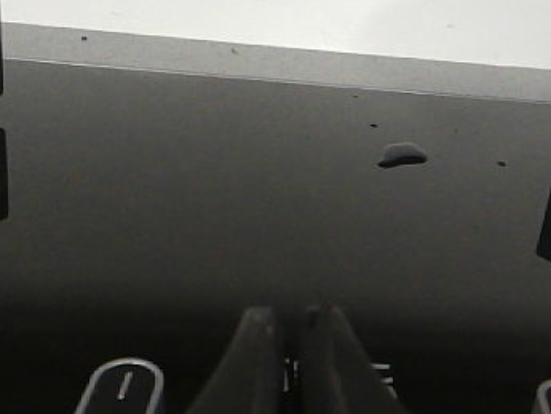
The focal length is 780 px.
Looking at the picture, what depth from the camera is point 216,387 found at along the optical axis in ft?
0.295

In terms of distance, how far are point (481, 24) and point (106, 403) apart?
461mm

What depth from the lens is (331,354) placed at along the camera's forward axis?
0.321 feet

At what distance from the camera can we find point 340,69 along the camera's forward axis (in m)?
0.524

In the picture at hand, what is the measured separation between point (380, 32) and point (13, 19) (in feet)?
0.844

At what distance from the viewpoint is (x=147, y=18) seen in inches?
21.48

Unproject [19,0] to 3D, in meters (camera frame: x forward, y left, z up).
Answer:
(0.536, 0.175, 0.141)

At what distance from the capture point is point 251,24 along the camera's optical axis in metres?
0.550

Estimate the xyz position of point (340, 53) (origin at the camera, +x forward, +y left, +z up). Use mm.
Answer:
(558, -47, 110)

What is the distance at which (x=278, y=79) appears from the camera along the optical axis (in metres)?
0.494

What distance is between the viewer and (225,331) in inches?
10.21

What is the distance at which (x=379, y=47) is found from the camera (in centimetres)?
56.1

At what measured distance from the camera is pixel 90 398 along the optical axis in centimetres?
17.0

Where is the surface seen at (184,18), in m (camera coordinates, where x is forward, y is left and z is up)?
(0.546, 0.064, 0.132)
